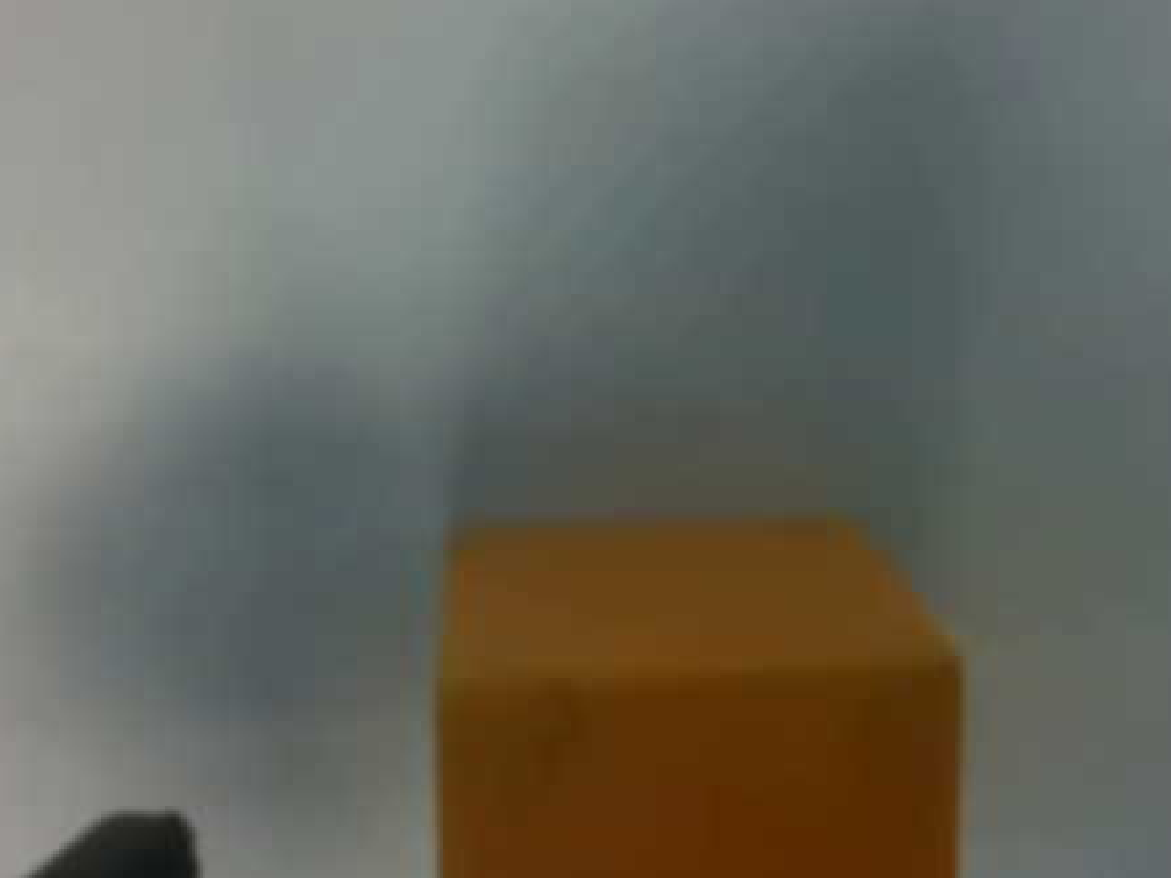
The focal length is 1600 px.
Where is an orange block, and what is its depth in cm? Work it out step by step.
Pixel: (700, 719)
Opposite edges: (441, 812), (956, 812)
Apparent size = 956 - 441 = 515 px
Physical size ≈ 3.7 cm
Distance = focal length * physical size / apparent size = 1600 * 3.7 / 515 = 11.5 cm
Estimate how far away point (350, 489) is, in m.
0.148
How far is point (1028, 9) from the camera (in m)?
0.146
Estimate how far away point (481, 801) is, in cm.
11.2
